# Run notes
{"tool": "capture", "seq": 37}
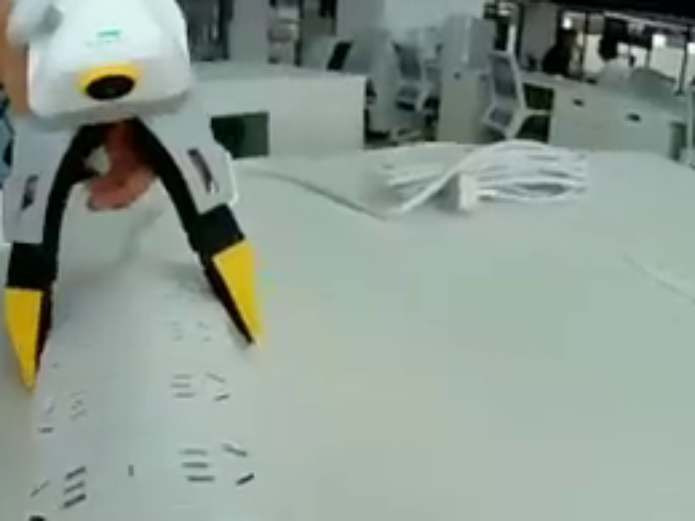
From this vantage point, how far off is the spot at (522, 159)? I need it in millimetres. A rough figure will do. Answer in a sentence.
It's roughly 539 millimetres from the lens.
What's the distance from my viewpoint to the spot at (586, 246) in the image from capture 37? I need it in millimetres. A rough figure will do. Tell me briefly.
Looks like 427 millimetres.
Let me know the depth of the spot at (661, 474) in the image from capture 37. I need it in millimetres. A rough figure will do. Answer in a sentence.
It's roughly 185 millimetres from the lens.
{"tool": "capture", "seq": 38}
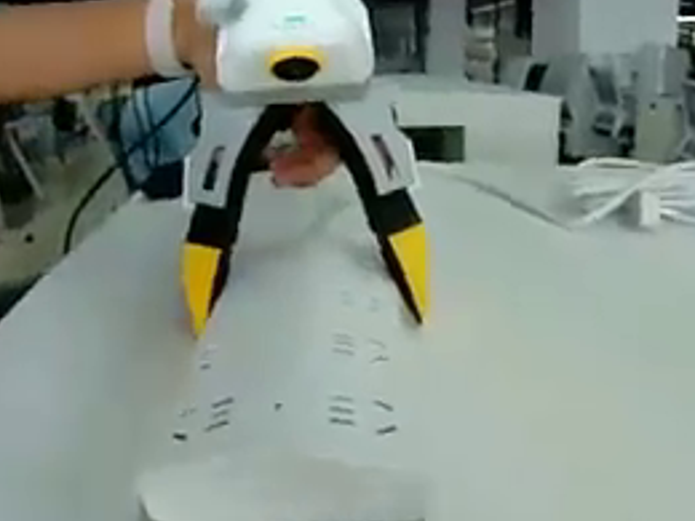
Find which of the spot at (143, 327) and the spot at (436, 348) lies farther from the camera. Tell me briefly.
the spot at (143, 327)
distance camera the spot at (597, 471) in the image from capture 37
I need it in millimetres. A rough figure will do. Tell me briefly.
About 190 millimetres from the camera.
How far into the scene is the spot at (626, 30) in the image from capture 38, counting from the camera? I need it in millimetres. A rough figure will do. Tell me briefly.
About 4200 millimetres from the camera.
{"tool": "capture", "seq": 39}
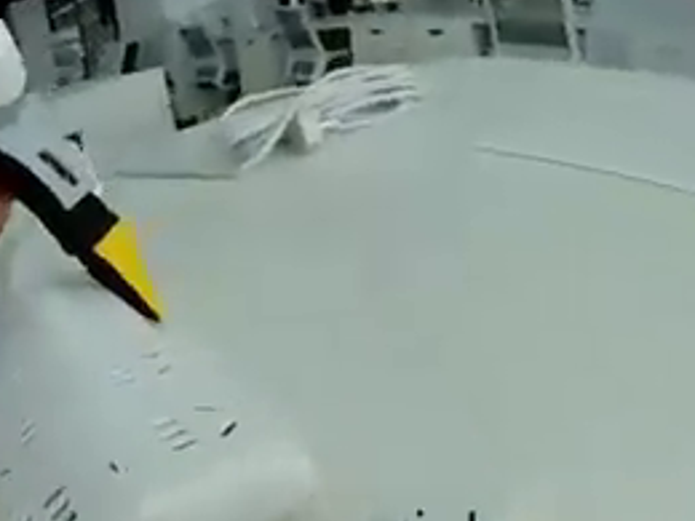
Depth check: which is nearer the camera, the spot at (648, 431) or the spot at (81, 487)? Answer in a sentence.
That's the spot at (81, 487).
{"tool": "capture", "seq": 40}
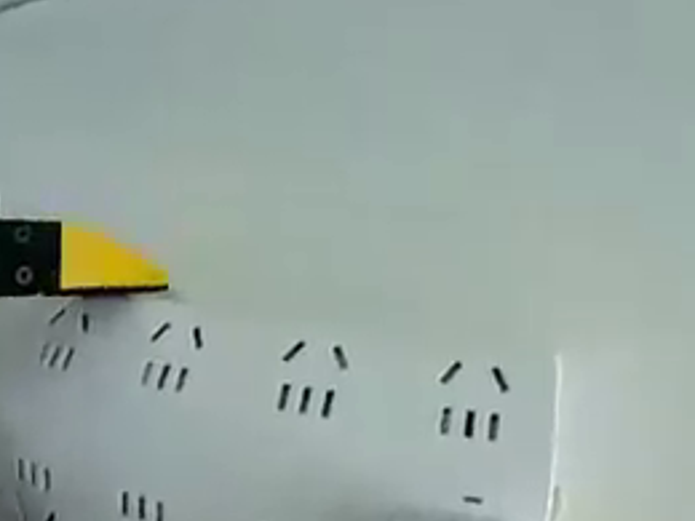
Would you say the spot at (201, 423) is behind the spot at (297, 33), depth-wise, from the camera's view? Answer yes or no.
No.
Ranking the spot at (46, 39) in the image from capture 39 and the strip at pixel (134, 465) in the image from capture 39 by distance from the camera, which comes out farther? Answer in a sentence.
The spot at (46, 39) in the image from capture 39, it's more distant.
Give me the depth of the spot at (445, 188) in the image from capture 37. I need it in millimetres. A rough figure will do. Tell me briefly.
516 millimetres, roughly.
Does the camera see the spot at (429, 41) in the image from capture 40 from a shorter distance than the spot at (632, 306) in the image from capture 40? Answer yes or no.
No.
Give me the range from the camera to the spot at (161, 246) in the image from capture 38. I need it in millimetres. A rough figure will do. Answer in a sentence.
Its depth is about 449 millimetres.
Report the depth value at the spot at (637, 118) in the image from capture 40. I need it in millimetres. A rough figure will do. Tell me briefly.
About 196 millimetres.
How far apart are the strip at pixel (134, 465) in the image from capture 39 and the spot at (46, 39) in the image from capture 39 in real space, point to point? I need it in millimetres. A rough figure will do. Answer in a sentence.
They're about 6062 millimetres apart.
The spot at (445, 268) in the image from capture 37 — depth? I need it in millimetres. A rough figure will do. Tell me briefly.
376 millimetres or so.
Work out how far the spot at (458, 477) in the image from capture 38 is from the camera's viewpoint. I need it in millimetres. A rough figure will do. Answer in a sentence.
I'd estimate 180 millimetres.
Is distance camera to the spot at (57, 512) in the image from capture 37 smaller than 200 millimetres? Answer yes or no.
Yes.
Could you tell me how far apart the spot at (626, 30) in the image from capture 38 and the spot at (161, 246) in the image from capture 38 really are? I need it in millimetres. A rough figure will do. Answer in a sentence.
My estimate is 4945 millimetres.
